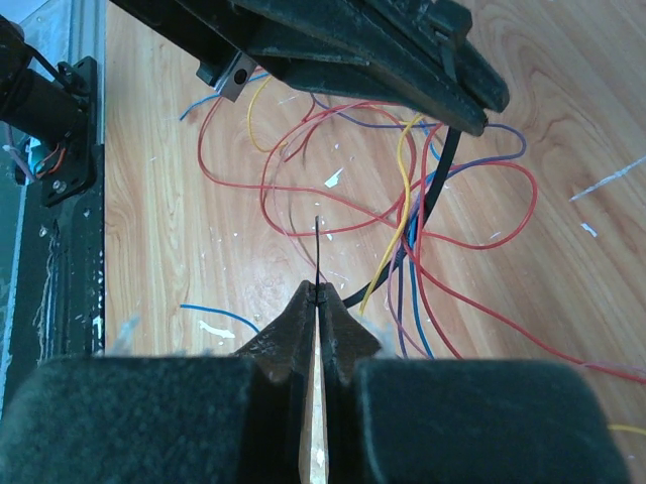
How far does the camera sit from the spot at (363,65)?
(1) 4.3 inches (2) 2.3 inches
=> (1) 4.3 inches
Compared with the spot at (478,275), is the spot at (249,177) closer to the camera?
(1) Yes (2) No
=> (2) No
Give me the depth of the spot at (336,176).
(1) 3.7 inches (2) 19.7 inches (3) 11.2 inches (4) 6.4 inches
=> (3) 11.2 inches
